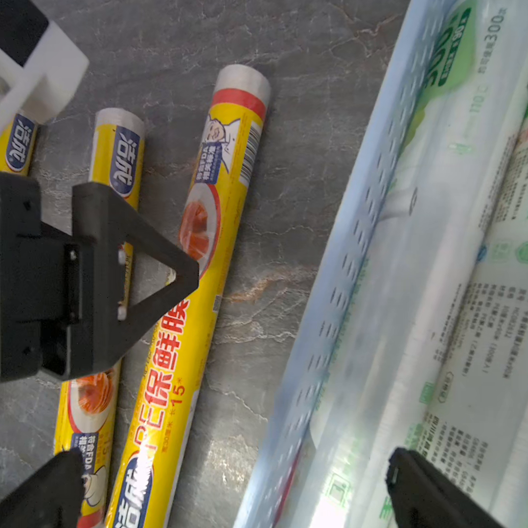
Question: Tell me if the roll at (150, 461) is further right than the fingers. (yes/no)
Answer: no

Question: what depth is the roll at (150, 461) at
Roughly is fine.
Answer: 204 millimeters

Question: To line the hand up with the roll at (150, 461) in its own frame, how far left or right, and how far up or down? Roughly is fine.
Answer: 51 millimeters to the left / 94 millimeters down

